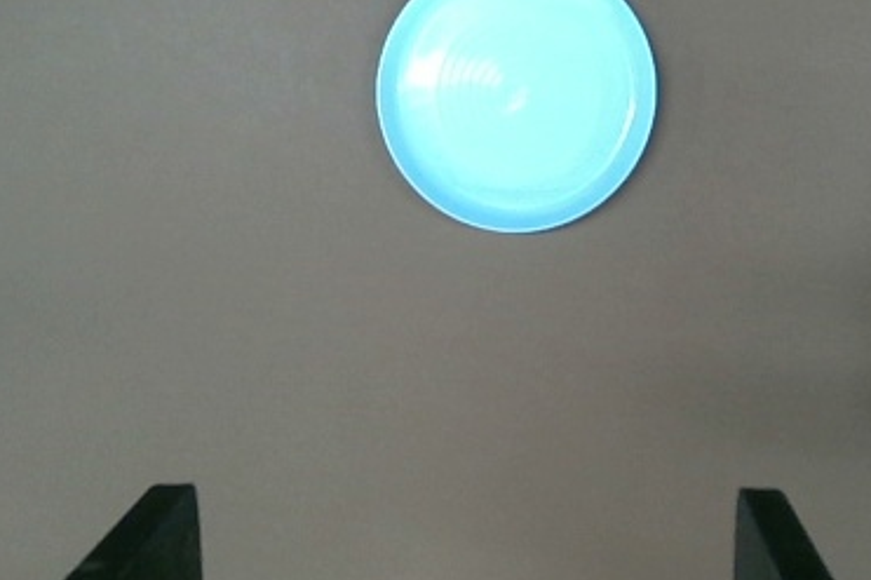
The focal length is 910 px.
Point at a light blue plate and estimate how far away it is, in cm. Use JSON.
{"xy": [520, 73], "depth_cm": 61.4}
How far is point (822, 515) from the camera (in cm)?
62.0
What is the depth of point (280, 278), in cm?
63.7
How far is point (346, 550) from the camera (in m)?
0.645
